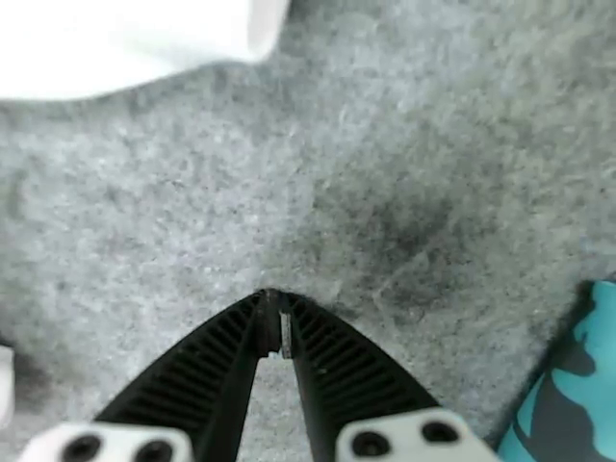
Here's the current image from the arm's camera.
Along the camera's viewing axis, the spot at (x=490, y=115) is 102 mm out.
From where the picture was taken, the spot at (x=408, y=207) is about 113 mm away.
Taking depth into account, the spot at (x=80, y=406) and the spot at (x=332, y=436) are 113 mm apart.
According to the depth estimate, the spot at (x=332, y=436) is 76 mm from the camera.
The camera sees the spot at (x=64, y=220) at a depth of 118 mm.
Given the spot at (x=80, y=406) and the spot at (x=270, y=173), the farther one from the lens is the spot at (x=80, y=406).
